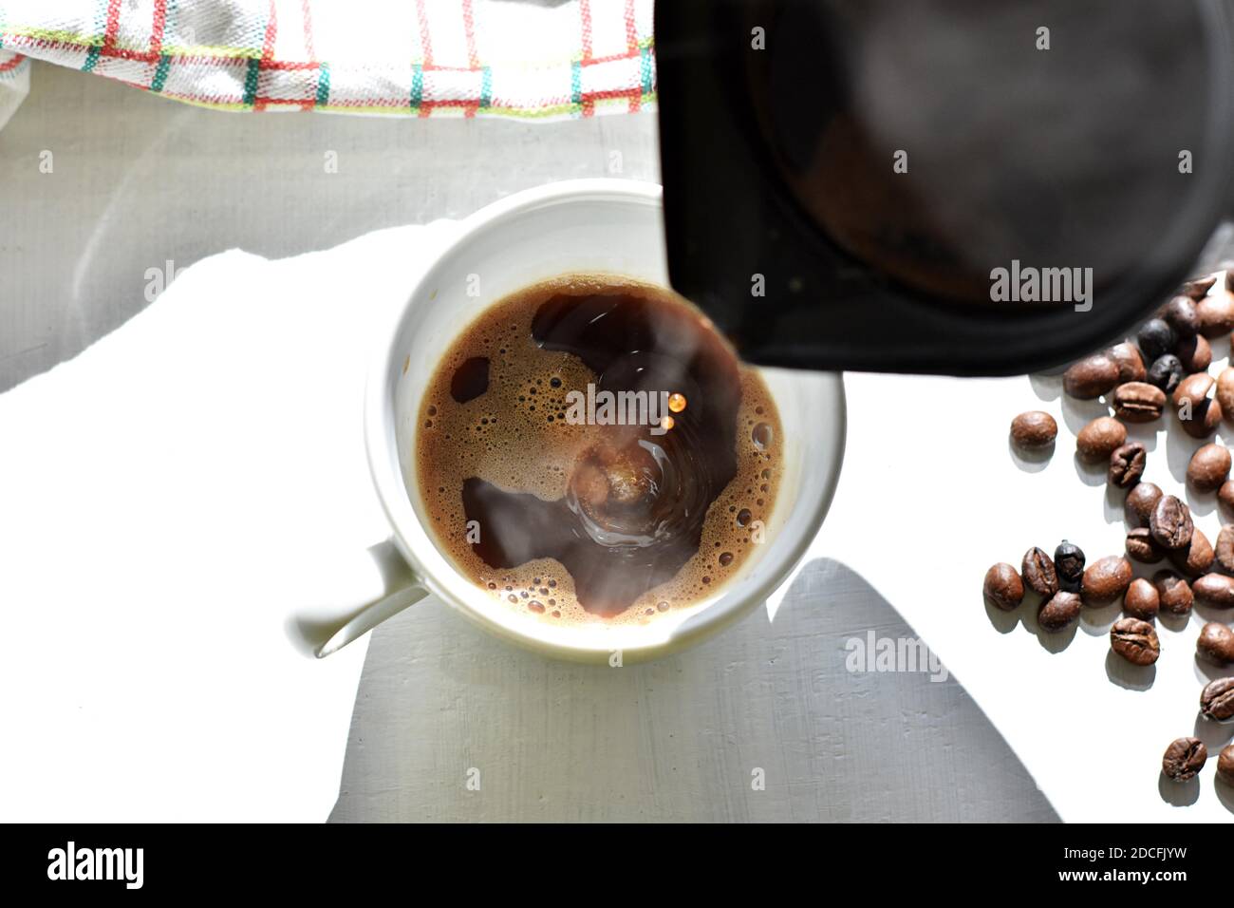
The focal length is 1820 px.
What depth does the camera see the cup handle at? Tell me briefly. 32.1 centimetres.
Quick one: depth of the cup rim? Tell me briefly. That's 32.3 centimetres.
In this image, which is closer: the white coffee cup or the surface at x=371, y=268? Tell me briefly. The closer one is the white coffee cup.
How much distance lies between the cup handle at x=357, y=599 and the white coffee cup at x=420, y=349, point to point? Tell me briefly. 4.9 centimetres
depth from camera for the surface at x=771, y=718
Tell me briefly. It's about 38.3 centimetres away.
What depth does the camera see the surface at x=127, y=332 at? Tell me briefly. Maybe 39.4 centimetres.
